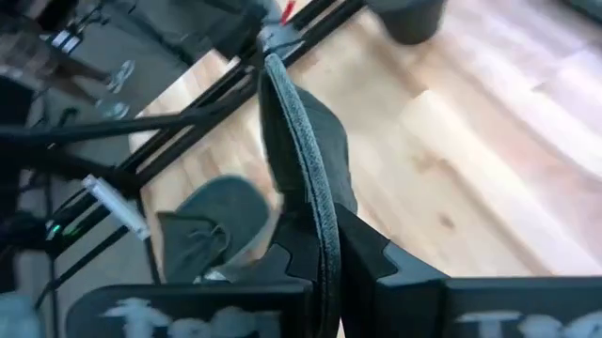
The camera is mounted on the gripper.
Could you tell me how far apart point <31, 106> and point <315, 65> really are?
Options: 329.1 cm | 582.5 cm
329.1 cm
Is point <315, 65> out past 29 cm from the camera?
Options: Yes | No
Yes
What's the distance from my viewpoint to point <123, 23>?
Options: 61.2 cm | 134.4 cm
134.4 cm
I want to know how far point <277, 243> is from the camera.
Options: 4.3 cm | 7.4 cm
7.4 cm
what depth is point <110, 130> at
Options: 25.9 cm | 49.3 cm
49.3 cm
